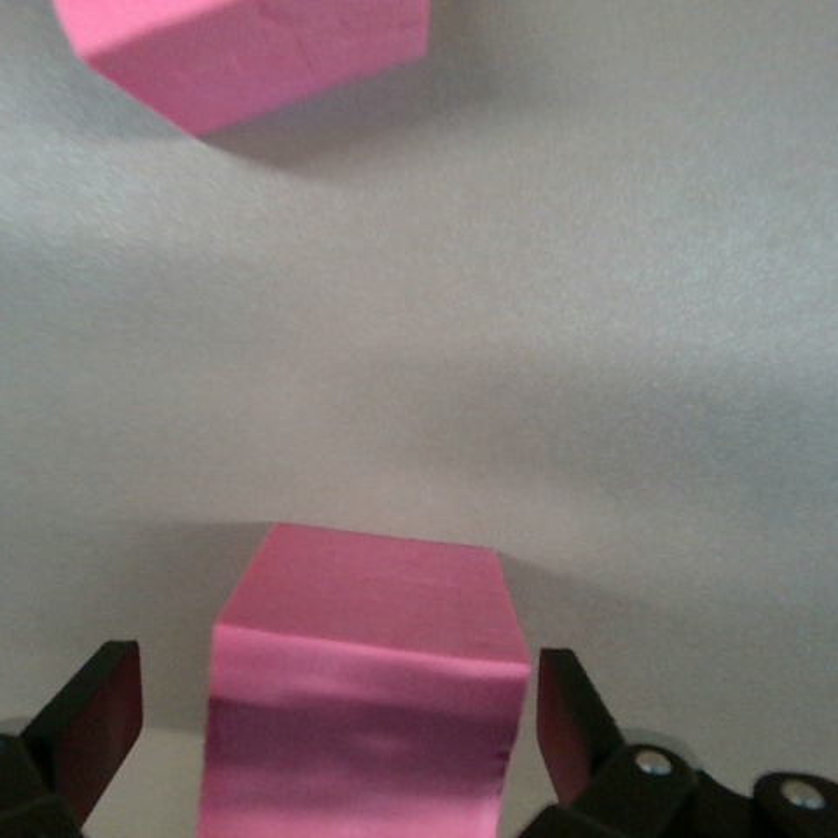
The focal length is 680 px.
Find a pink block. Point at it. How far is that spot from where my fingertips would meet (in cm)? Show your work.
Where the fingertips would meet: at (340, 682), depth ≈ 16.4 cm
Pink block: at (370, 659), depth ≈ 12.1 cm
Forward = object depth - fingertip depth = 12.1 - 16.4 = -4.3 cm
Right of the fingertips ≈ 0.8 cm
Down from the fingertips ≈ -2.1 cm
Straight-line distance = √(forward² + right² + down²) = √((-4.3)² + 0.8² + (-2.1)²) = 4.9 cm
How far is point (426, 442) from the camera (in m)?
0.18
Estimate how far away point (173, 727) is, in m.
0.19
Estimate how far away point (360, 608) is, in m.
0.14
